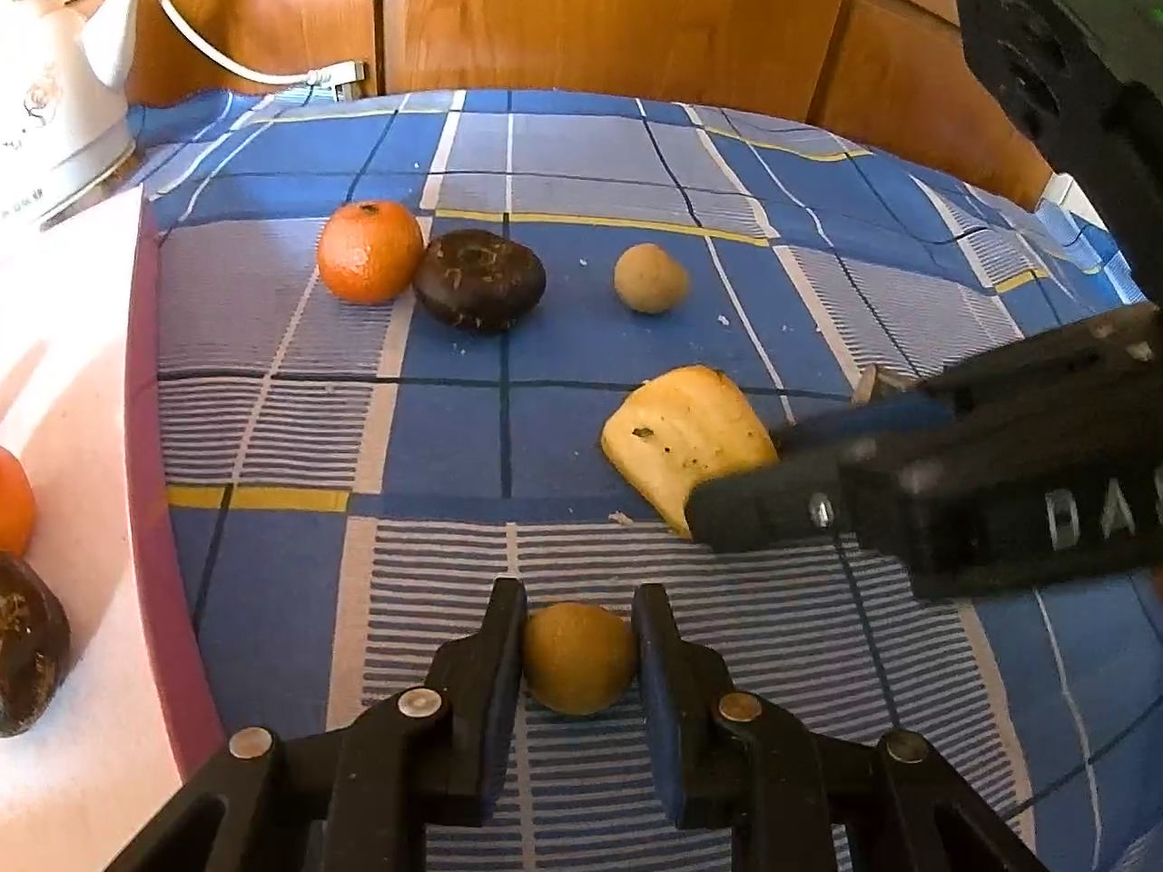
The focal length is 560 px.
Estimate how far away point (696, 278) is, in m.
0.229
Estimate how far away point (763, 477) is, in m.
0.114
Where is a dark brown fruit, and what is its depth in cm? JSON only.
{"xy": [478, 281], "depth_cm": 17.3}
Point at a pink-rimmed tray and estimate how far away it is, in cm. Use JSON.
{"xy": [145, 401], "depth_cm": 13.0}
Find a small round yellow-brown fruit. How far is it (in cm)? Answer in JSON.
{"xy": [578, 659], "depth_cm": 10.1}
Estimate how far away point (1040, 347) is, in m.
0.105
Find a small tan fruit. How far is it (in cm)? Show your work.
Position in the image: (651, 278)
Endpoints: (622, 254), (676, 308)
Apparent size = sqrt((676 - 622)**2 + (308 - 254)**2) = 76 px
Actual size ~ 2.8 cm
Depth = focal length * actual size / apparent size = 560 * 2.8 / 76 = 20.6 cm
